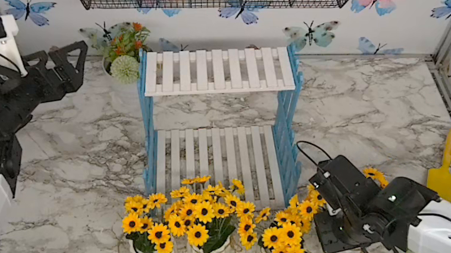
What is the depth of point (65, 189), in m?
0.984
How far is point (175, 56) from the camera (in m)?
0.854
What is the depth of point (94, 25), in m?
1.198
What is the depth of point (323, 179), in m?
0.648
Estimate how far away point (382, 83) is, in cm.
118.5
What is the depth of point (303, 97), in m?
1.150
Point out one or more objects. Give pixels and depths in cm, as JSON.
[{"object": "blue white slatted shelf", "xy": [230, 116], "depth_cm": 111.4}, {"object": "red green flower pot", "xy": [121, 63], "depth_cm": 99.3}]
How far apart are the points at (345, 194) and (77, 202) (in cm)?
58.9
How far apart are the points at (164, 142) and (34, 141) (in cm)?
31.1
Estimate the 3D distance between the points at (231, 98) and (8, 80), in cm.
61.2
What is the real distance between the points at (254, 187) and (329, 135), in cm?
24.1
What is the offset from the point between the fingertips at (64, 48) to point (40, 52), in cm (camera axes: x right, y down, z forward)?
-4.5, 0.4, 1.3
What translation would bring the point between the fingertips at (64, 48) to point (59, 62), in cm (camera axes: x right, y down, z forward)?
2.2, 2.9, -9.1
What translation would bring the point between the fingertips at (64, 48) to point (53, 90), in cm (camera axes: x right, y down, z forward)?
1.0, 7.0, -8.3
